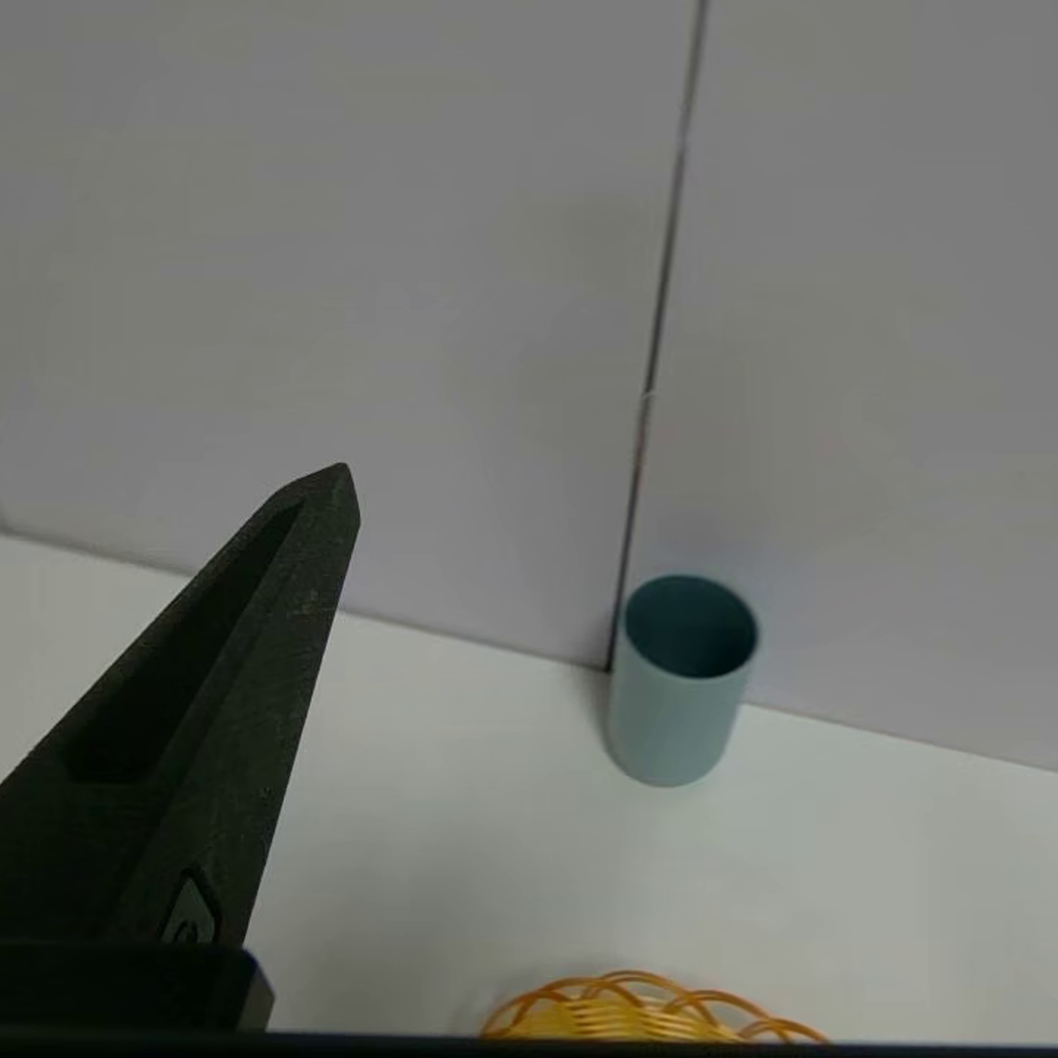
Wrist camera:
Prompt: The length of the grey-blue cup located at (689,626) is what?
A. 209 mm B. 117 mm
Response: B.

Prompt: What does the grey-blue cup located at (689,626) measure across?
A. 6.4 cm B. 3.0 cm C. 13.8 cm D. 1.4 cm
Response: A.

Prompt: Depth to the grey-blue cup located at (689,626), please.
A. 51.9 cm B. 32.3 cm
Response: A.

